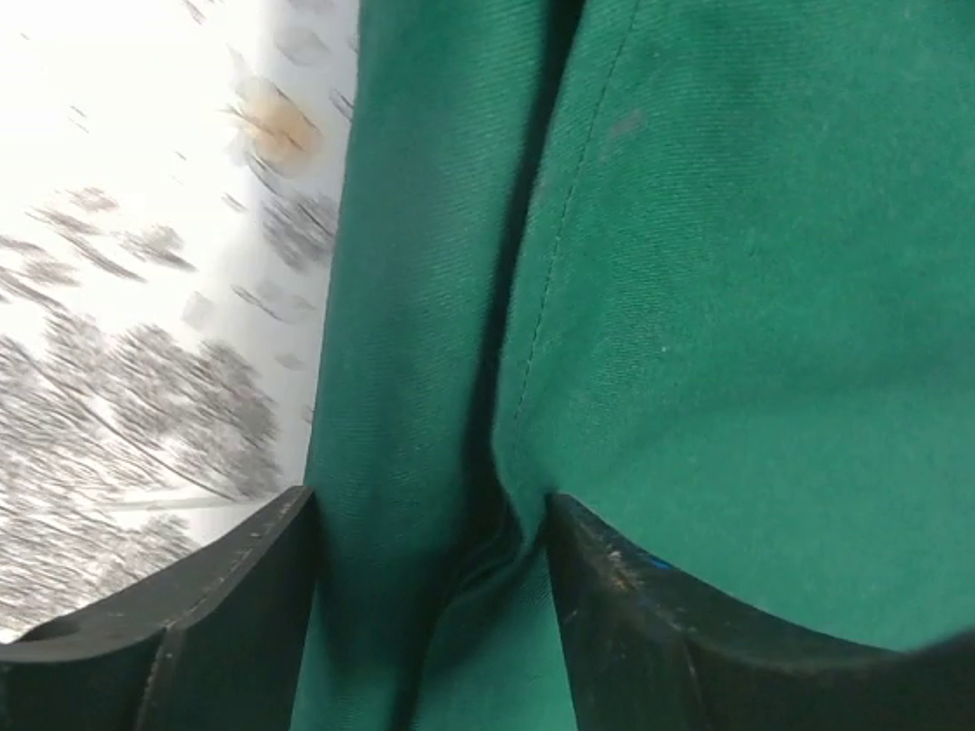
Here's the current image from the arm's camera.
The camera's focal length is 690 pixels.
Prompt: How far are the fingers' ends from the patterned cloth at pixel 121,171? Round it.
Response: ~0.09 m

Prompt: What's the range from the camera to the green cloth at pixel 672,251? Round it.
Response: ~0.15 m

